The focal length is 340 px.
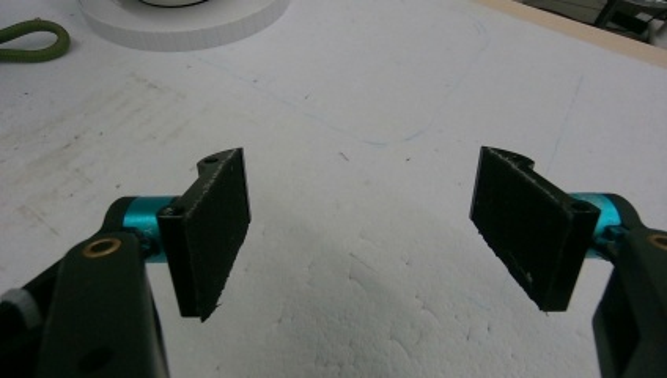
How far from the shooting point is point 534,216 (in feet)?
0.27

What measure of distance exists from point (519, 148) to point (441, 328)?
11.9 centimetres

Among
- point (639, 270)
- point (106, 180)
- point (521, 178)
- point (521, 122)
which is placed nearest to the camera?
point (639, 270)

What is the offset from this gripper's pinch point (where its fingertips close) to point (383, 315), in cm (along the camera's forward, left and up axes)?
(3.0, -1.2, -4.6)

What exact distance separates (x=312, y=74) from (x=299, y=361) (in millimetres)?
176

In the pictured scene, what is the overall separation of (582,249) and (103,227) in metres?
0.11

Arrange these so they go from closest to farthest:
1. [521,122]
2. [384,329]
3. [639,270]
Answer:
[639,270] → [384,329] → [521,122]

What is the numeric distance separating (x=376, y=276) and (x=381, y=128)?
0.09m

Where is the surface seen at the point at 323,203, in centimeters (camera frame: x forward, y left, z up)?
(17.3, 0.5, -0.8)

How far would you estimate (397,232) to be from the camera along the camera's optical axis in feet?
0.54

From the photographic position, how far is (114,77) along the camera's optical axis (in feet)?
0.74

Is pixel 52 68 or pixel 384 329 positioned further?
pixel 52 68

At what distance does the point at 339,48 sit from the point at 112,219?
211mm

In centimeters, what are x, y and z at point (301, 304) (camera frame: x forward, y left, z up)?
(14.3, 1.3, -4.9)

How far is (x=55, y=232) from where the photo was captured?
15.8 centimetres

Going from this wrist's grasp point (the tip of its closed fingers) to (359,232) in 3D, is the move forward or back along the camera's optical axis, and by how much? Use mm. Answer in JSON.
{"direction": "forward", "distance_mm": 52}

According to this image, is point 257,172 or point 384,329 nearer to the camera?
point 384,329

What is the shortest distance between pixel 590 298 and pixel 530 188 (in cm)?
10.4

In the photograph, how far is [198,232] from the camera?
0.08m

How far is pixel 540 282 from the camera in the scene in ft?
0.27

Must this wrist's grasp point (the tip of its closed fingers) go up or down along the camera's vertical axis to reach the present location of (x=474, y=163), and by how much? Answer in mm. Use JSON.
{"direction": "up", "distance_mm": 21}

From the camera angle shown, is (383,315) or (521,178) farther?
(383,315)

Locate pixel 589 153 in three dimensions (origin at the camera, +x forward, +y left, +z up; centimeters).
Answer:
(19.9, -15.0, 2.0)

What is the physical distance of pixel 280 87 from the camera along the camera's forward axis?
0.22m

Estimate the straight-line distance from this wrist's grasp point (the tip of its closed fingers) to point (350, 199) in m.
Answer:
0.06

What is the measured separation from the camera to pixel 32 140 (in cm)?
19.0

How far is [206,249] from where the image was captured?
8.2 cm
